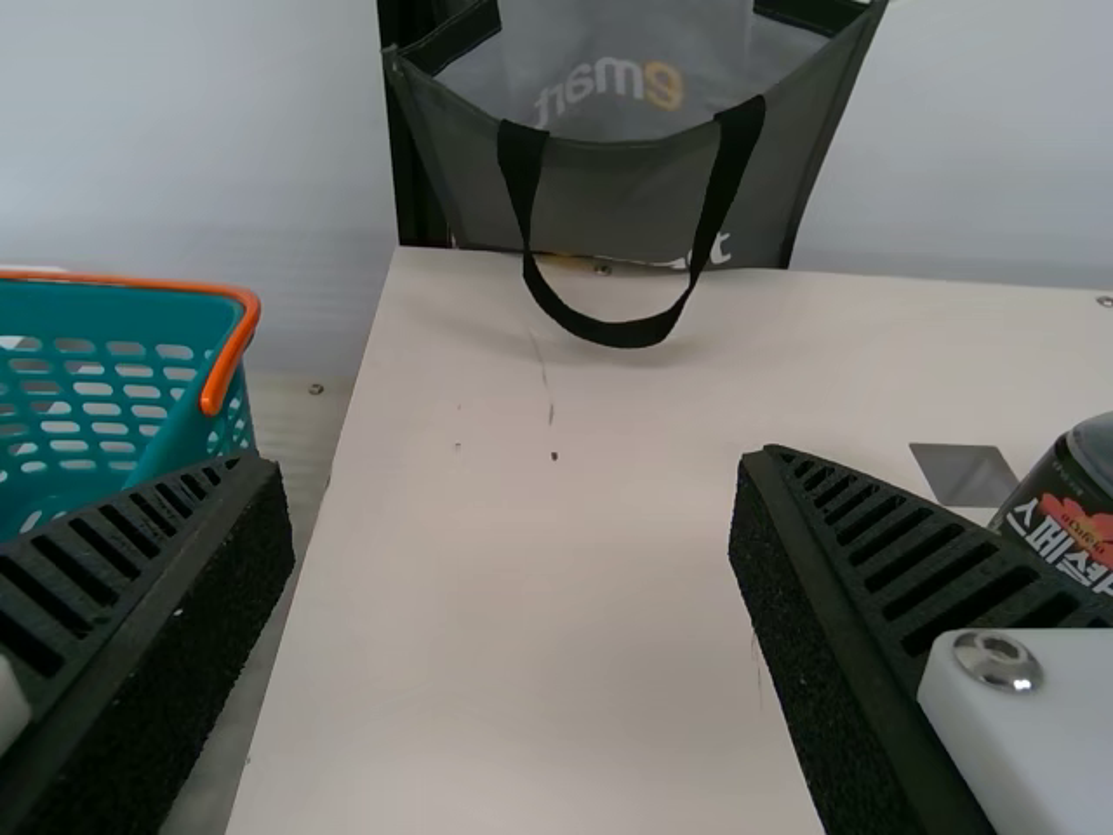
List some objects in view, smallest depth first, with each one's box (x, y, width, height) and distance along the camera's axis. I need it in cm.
- dark labeled can: [990, 412, 123, 185], 27.4 cm
- gray tote bag: [384, 0, 503, 348], 34.1 cm
- teal plastic basket: [0, 271, 259, 270], 47.2 cm

